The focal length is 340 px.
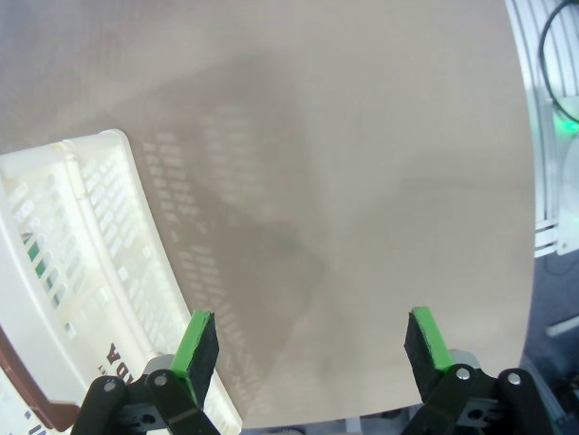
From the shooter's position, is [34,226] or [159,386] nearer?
[159,386]

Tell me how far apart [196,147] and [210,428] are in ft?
0.813

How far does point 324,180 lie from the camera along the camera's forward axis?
0.945 ft

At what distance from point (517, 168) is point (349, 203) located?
0.548 feet

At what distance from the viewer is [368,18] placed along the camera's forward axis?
9.63 inches

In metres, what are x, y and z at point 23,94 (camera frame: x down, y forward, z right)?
(-0.135, 0.276, -0.288)

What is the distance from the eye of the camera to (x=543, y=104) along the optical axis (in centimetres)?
36.5

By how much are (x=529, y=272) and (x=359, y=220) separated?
0.202 meters

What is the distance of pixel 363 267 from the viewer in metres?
0.310

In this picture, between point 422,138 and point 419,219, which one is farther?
point 419,219

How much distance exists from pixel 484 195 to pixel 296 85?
19.4 centimetres

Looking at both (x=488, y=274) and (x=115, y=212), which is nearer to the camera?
(x=115, y=212)

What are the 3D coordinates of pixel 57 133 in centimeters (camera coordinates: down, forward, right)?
(-8.7, 28.8, -23.6)

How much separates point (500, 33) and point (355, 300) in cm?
28.8

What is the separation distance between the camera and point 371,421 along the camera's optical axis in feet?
4.803

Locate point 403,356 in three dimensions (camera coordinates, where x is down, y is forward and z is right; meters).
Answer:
(0.150, 0.339, 0.124)

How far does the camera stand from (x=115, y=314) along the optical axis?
22.4cm

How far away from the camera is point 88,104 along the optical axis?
27.8 centimetres

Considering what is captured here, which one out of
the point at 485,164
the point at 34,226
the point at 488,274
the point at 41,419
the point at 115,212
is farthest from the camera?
the point at 488,274

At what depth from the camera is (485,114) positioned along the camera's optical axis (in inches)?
10.24

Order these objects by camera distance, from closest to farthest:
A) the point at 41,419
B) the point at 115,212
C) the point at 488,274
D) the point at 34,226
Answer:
the point at 41,419 → the point at 34,226 → the point at 115,212 → the point at 488,274

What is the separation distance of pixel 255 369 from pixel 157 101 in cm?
29.2

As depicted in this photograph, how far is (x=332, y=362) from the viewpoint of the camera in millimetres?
345
